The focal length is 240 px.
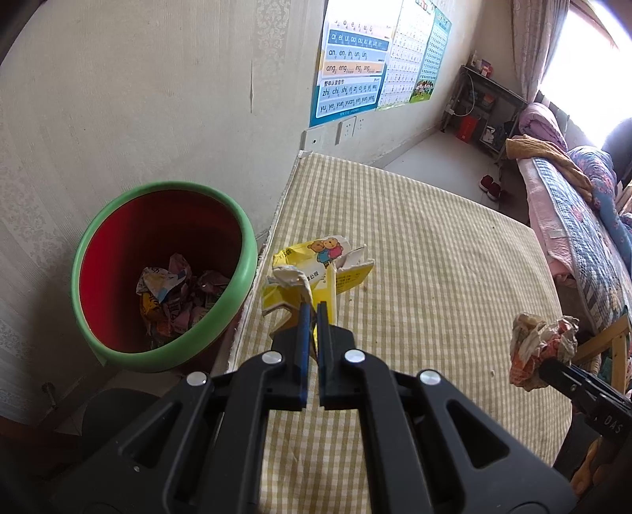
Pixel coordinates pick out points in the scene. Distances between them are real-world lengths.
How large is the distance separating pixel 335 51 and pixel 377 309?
2.009ft

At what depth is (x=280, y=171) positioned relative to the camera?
0.642 metres

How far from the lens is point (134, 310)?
0.314 metres

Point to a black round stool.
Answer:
[115, 411]

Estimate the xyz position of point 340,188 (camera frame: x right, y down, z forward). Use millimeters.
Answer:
(39, -92, 362)

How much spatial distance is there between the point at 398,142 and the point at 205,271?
1.289 meters

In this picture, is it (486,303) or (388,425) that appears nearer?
(388,425)

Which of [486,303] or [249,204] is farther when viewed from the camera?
[249,204]

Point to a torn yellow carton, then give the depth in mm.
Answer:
(316, 269), 165 mm

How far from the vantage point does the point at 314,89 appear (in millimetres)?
526

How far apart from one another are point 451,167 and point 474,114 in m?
0.955

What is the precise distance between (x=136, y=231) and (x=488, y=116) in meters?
2.694

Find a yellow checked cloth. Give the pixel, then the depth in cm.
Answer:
(454, 245), 32.2 cm

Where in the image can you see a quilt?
(585, 214)

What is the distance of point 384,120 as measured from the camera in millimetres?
938

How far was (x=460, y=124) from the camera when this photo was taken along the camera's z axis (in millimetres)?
1825

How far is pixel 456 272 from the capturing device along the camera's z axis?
0.946ft

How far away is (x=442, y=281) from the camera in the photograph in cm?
27.8

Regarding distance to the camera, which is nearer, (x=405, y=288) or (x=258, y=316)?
(x=258, y=316)

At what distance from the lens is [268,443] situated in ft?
0.503

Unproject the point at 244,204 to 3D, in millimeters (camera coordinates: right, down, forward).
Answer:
(-182, -114, 607)
